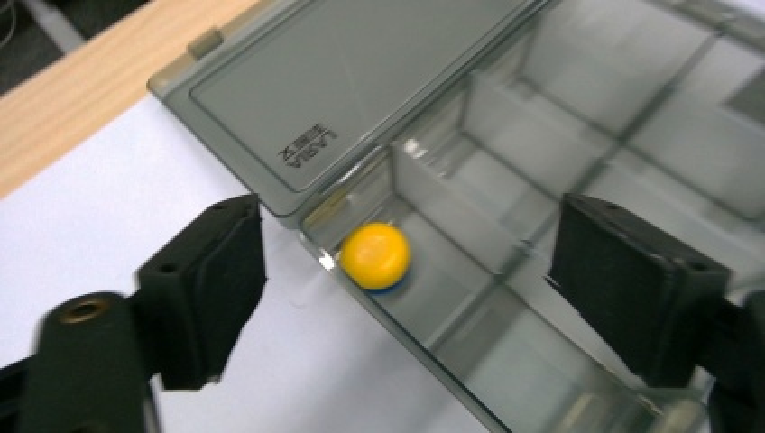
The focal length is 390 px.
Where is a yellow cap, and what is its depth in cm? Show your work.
Pixel: (376, 248)
Endpoints: (354, 232), (400, 278)
Apparent span = √((400 - 354)² + (278 - 232)²) = 65 px
True span ≈ 2.7 cm
Depth = focal length × true span / apparent span = 390 × 2.7 / 65 = 16.2 cm
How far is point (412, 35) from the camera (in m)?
0.229
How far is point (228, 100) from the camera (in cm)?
21.3
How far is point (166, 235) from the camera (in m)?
0.190
